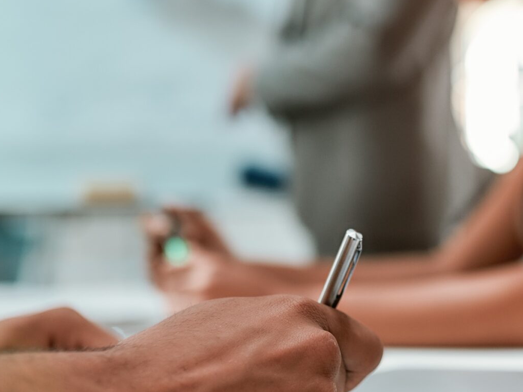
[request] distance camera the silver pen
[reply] Maybe 80 cm.
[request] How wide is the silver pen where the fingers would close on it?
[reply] Maybe 1 cm.
